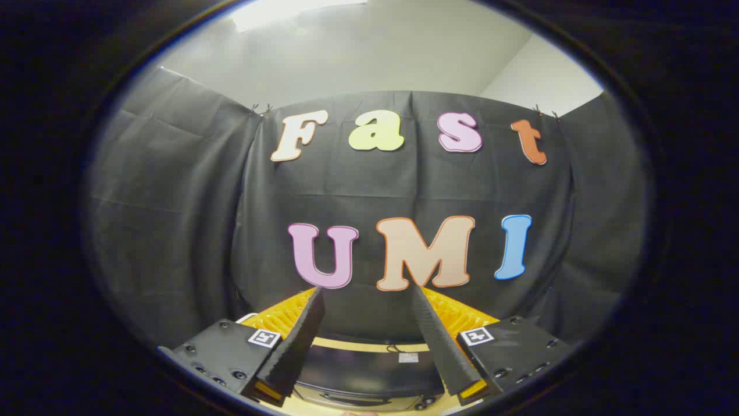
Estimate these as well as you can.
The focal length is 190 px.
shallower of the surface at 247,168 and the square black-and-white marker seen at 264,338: the square black-and-white marker seen at 264,338
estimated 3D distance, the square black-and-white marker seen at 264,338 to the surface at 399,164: 68 cm
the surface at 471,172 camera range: 62 cm
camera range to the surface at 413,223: 64 cm
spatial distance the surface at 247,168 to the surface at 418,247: 88 cm
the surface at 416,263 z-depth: 62 cm
